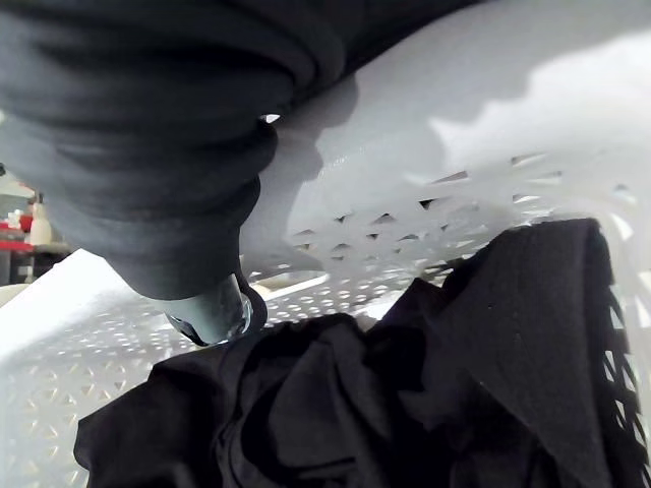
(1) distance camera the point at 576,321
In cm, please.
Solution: 8.4 centimetres.
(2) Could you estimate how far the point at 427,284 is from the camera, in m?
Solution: 0.140 metres.
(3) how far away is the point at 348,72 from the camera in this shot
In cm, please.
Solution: 6.3 centimetres.
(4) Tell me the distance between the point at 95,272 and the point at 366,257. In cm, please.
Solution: 9.6 centimetres.
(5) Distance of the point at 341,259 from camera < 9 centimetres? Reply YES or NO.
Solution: NO.
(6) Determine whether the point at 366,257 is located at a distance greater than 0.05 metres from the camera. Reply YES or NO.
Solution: YES.
